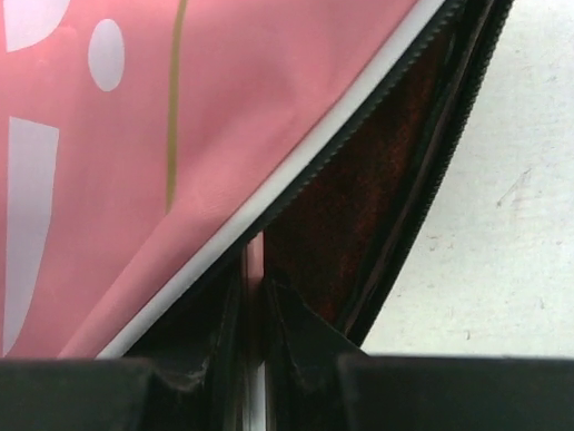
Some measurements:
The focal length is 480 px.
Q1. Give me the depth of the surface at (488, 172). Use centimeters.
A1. about 22.4 centimeters

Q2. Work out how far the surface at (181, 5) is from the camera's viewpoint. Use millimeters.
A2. about 108 millimeters

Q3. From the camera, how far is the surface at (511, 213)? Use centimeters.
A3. about 23.0 centimeters

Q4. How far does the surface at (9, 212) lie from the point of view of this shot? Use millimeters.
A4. about 135 millimeters

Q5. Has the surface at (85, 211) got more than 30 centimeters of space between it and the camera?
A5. no

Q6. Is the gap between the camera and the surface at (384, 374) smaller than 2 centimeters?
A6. no

